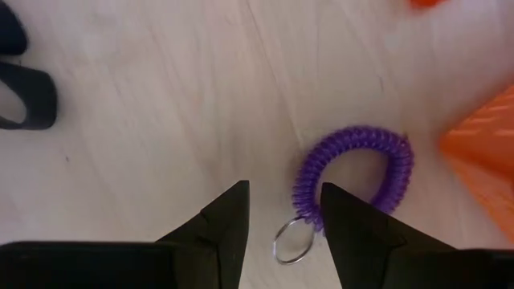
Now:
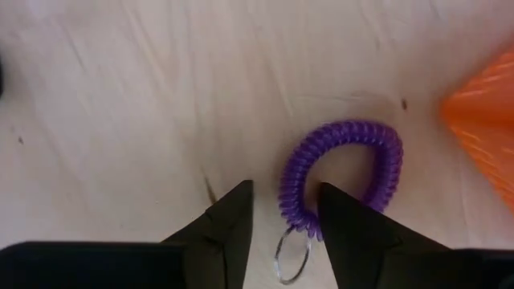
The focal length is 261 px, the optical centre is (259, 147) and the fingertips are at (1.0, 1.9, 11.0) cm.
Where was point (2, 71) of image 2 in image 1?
[57, 101]
